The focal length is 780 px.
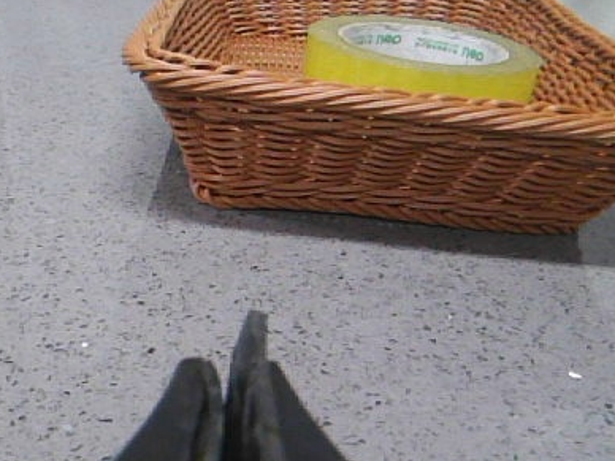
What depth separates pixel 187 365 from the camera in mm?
110

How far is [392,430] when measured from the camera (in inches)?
8.84

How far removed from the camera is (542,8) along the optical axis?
50.6 centimetres

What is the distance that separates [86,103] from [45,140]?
64mm

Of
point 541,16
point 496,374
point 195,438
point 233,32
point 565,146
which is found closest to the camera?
point 195,438

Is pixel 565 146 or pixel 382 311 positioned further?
pixel 565 146

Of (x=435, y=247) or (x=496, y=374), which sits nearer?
(x=496, y=374)

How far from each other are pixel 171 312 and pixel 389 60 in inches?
5.88

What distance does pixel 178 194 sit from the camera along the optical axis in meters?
0.34

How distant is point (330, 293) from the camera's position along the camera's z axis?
0.29 metres

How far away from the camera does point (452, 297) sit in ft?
0.97

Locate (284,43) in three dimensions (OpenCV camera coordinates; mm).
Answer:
(-17, -137, 571)

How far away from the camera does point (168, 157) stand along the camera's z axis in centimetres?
38.2

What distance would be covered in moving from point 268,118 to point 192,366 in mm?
194

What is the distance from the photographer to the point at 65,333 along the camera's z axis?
0.24m

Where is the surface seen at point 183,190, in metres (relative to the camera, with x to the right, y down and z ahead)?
(-0.056, -0.018, 0.349)

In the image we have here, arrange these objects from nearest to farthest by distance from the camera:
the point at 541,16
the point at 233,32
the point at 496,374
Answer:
1. the point at 496,374
2. the point at 541,16
3. the point at 233,32

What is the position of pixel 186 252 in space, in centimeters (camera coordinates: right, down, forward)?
(-4.7, 0.9, 29.9)

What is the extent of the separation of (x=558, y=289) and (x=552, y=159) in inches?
1.99

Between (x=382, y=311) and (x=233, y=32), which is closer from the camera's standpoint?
(x=382, y=311)

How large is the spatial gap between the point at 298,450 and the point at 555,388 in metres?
0.19

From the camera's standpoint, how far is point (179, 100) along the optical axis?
0.957 feet

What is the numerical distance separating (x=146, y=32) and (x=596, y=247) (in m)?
0.21
